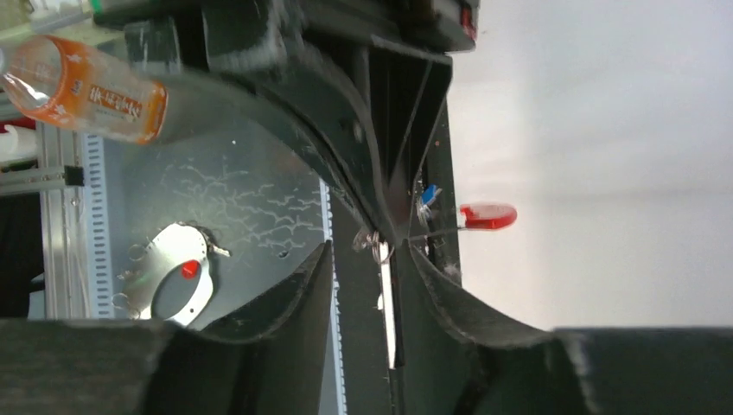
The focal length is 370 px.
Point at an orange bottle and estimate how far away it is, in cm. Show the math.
Location: (72, 86)
Edges: (71, 129), (90, 47)
Apparent size = sqrt((90 - 71)^2 + (129 - 47)^2) = 84 px
True size: about 9.2 cm
Distance = focal length * true size / apparent size = 370 * 9.2 / 84 = 40.5 cm
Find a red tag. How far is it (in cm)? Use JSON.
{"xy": [189, 270], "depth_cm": 50.7}
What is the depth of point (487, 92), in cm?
43.7
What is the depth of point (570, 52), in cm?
41.6
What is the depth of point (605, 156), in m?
0.408
